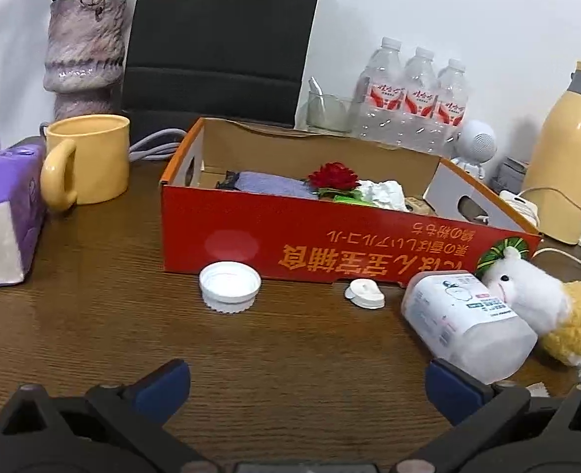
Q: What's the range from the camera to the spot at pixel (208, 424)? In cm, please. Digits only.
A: 16.2
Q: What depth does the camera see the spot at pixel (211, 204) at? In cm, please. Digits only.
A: 23.9
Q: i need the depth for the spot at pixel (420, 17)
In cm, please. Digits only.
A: 52.9
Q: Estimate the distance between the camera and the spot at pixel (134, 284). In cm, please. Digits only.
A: 24.6
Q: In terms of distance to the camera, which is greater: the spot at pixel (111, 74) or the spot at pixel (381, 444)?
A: spot at pixel (111, 74)
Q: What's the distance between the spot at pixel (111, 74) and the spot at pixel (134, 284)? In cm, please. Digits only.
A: 38.1
